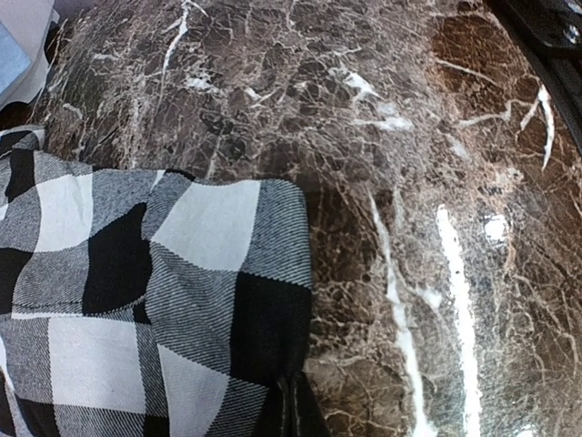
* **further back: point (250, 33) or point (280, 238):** point (250, 33)
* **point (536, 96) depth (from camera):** 12.0 centimetres
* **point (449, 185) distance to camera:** 11.7 centimetres
